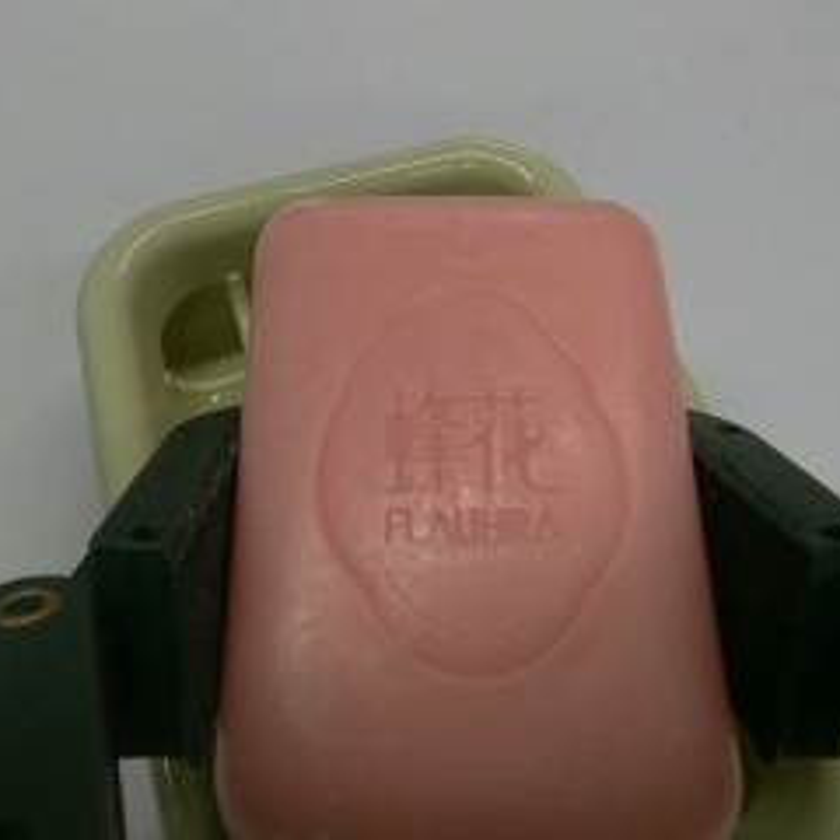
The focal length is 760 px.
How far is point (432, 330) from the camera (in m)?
0.09
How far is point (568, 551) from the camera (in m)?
0.08
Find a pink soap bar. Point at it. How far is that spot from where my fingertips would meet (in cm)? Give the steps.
Where the fingertips would meet: pixel (440, 463), depth ≈ 11.2 cm
Pink soap bar: pixel (477, 687), depth ≈ 7.2 cm
Ahead = object depth − fingertip depth = 7.2 − 11.2 = -4.0 cm
Right of the fingertips ≈ 0.0 cm
Down from the fingertips ≈ 1.9 cm
Total distance = √(ahead² + right² + down²) = √((-4.0)² + 0.0² + 1.9²) = 4.4 cm
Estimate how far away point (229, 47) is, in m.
0.18
